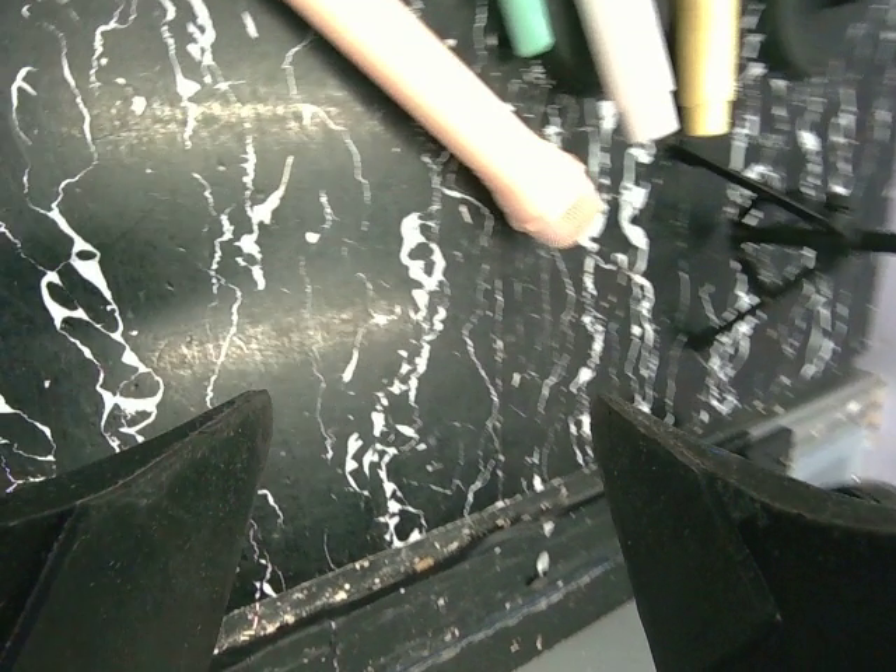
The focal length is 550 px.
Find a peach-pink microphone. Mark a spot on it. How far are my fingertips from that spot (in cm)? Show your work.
Where the fingertips would meet: at (430, 407), depth ≈ 14.9 cm
Peach-pink microphone: at (546, 195), depth ≈ 28.9 cm
Ahead = object depth − fingertip depth = 28.9 − 14.9 = 14.0 cm
Right of the fingertips ≈ 5.9 cm
Down from the fingertips ≈ -9.5 cm
Total distance = √(ahead² + right² + down²) = √(14.0² + 5.9² + (-9.5)²) = 17.9 cm
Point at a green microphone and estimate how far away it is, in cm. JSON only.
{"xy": [536, 35], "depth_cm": 28.6}
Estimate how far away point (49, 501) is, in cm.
7.4
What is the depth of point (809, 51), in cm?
41.8
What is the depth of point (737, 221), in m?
0.42
